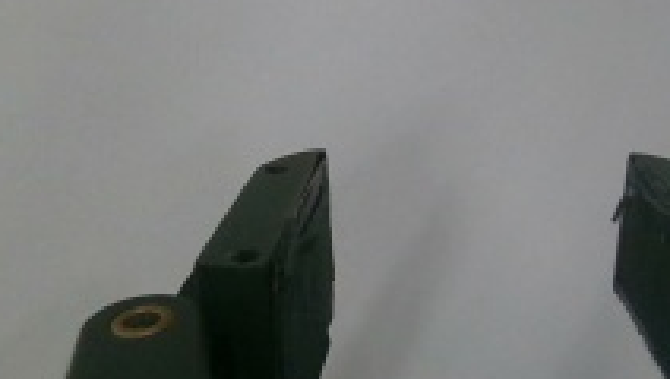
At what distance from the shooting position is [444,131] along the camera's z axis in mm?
169

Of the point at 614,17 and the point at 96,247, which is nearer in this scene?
the point at 96,247

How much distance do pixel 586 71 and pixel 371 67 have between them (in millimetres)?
57

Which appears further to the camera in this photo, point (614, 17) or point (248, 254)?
point (614, 17)

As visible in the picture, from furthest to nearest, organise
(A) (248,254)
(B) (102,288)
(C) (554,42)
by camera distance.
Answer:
1. (C) (554,42)
2. (B) (102,288)
3. (A) (248,254)

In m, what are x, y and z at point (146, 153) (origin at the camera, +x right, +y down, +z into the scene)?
(-0.042, -0.008, 0.165)

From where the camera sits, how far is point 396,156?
0.167 m

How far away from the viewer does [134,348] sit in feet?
0.244

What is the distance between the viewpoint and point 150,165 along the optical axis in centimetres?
16.5

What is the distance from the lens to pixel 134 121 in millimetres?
168

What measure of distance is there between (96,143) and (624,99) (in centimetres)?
13.0

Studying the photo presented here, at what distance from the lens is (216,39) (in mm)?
174

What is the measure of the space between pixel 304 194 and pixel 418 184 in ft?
0.233

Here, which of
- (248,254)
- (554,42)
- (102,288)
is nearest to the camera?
(248,254)

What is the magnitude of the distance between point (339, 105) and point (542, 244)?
0.060m

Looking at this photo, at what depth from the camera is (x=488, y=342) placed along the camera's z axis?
0.154 meters

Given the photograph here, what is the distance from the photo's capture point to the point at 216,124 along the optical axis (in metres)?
0.168

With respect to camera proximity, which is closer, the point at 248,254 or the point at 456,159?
the point at 248,254

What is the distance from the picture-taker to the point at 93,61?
0.563 ft

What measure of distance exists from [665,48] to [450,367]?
0.342 ft

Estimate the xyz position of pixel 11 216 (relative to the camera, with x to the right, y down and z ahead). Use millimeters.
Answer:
(-70, 6, 161)

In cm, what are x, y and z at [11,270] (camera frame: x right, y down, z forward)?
(-6.8, 1.8, 15.7)
